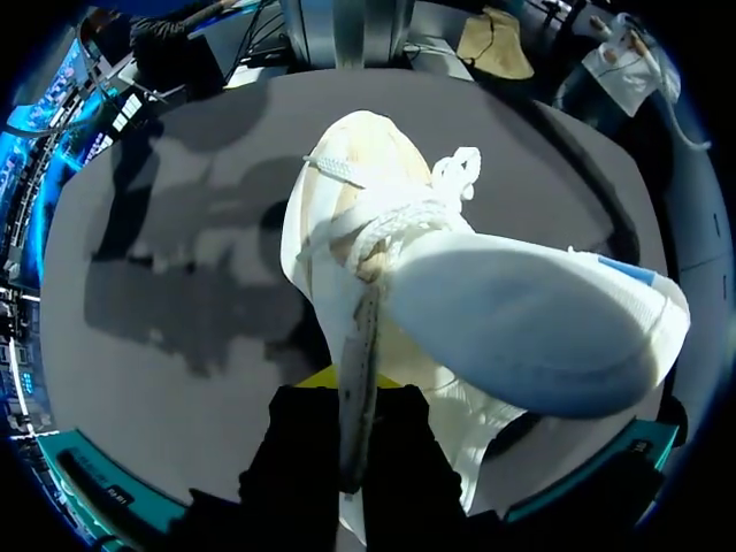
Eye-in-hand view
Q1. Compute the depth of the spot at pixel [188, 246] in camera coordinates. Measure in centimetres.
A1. About 20.3 cm

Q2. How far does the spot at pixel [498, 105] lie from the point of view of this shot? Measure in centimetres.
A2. About 25.2 cm

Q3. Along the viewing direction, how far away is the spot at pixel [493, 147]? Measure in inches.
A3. About 9.2 in

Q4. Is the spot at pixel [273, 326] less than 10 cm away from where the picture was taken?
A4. No

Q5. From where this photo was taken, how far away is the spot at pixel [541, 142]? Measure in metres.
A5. About 0.243 m

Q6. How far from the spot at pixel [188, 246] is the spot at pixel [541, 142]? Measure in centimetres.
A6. About 47.4 cm

